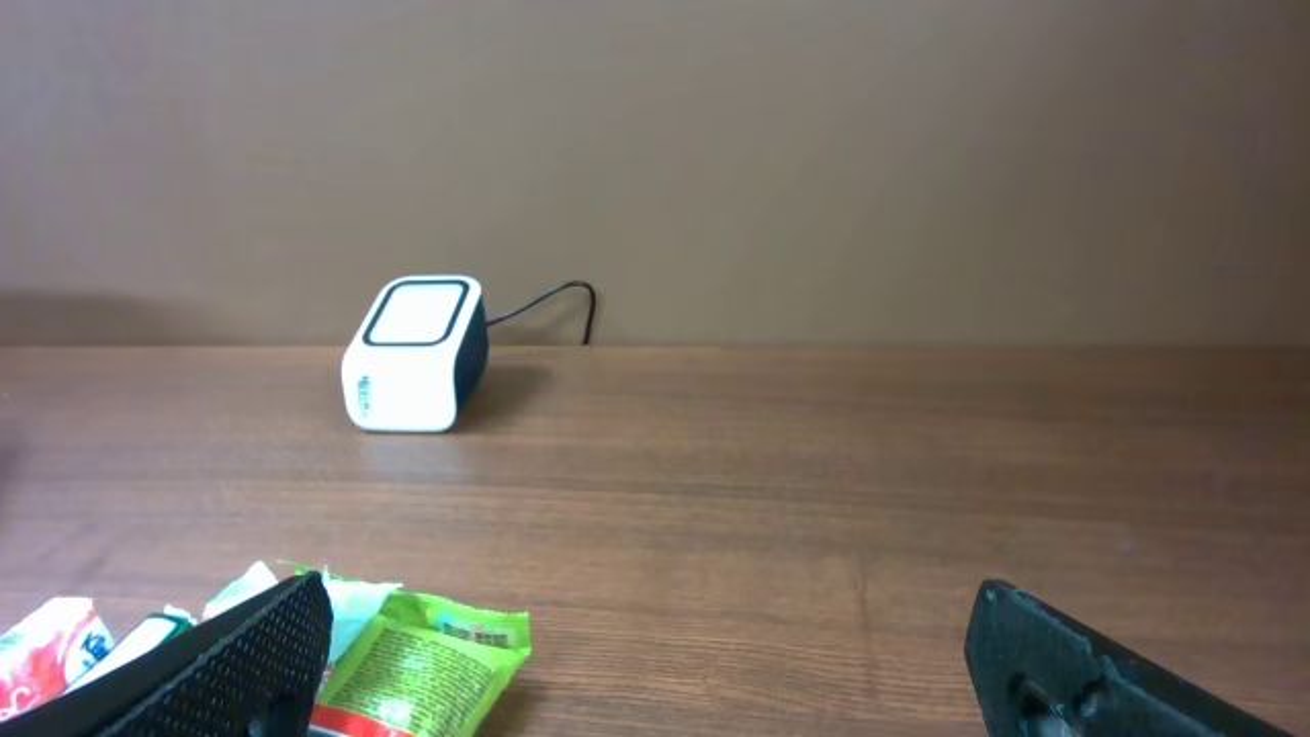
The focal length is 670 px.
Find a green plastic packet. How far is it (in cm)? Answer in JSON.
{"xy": [420, 676], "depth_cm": 26.0}
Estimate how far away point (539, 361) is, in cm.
61.3
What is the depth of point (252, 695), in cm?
7.7
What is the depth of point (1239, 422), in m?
0.466
